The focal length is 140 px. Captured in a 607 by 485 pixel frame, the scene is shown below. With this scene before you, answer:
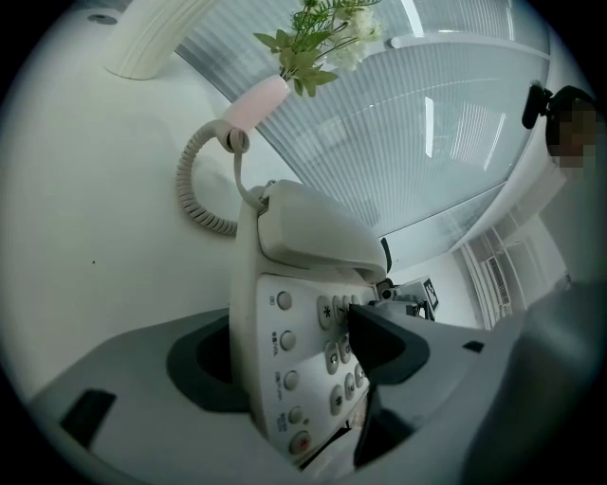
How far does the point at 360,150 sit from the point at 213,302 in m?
0.57

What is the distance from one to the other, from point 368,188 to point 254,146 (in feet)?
1.76

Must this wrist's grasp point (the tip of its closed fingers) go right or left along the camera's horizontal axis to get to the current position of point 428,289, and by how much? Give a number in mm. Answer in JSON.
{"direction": "right", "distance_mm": 206}

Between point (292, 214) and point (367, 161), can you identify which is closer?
point (292, 214)

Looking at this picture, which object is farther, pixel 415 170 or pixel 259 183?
pixel 415 170

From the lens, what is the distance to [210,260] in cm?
12.4

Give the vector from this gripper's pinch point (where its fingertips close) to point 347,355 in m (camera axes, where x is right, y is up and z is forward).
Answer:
(0.023, -0.028, -0.027)

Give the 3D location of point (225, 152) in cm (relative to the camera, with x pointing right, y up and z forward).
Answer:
(-12.0, 13.7, 18.2)

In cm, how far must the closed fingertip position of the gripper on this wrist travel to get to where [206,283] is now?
9.8

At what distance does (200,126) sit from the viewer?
0.14 meters

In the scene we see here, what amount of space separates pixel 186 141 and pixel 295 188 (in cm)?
17.9

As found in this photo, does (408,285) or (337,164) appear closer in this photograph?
(408,285)

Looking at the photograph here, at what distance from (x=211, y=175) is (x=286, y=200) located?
0.15 meters

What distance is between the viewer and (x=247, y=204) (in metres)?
0.07

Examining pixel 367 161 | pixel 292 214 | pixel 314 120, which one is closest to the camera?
pixel 292 214

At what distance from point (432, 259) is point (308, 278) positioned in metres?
3.75

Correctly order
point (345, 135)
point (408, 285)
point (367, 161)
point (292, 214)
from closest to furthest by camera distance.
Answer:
1. point (292, 214)
2. point (408, 285)
3. point (345, 135)
4. point (367, 161)

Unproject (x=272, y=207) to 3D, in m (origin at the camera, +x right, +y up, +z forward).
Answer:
(-0.014, 0.014, 0.060)

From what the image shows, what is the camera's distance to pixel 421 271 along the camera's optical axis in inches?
99.96

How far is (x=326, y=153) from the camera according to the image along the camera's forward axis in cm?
44.5

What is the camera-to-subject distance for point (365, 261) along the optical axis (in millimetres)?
89

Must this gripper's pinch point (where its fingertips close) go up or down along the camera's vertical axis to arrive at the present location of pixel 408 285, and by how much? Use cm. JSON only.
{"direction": "down", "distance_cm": 2.7}

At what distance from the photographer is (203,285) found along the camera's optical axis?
0.362ft

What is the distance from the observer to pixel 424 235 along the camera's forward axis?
1191 millimetres

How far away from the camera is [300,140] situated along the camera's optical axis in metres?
0.39

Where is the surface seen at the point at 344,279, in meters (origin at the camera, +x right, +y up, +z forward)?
(0.030, -0.029, 0.101)

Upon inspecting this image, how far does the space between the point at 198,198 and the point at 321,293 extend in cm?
15.3
